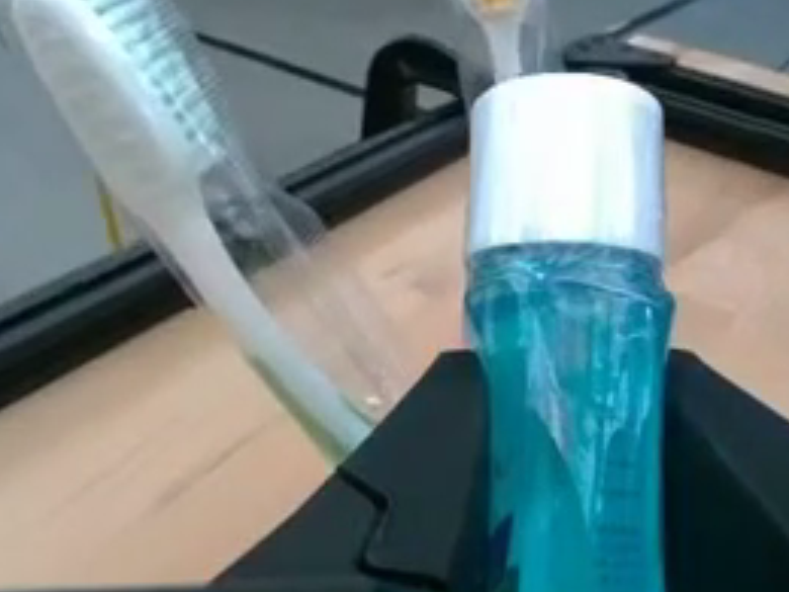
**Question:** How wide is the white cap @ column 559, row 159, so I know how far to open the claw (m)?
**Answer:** ~0.020 m

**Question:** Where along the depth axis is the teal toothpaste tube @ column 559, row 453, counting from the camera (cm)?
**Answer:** ~8.8 cm

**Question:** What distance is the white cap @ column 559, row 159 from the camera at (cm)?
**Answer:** ~9.9 cm

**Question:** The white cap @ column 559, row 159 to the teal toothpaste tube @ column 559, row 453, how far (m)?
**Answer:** ~0.029 m

